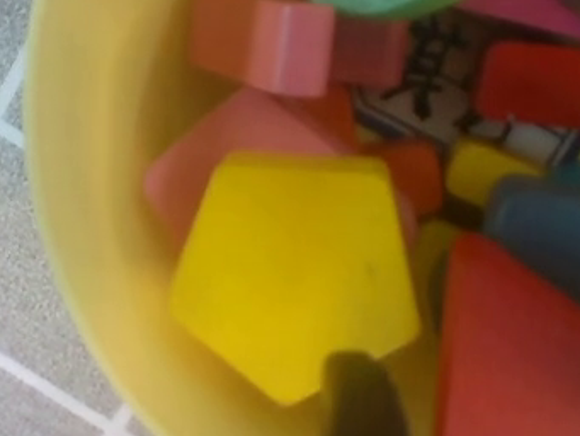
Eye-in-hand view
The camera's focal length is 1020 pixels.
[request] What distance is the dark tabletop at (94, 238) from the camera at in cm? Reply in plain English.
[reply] There isn't a dark tabletop in this view.
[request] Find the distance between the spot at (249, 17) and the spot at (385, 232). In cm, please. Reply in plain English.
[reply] The distance separating the spot at (249, 17) and the spot at (385, 232) is roughly 3.5 centimeters.
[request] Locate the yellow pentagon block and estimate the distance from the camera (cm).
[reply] (298, 278), 13.8 centimeters
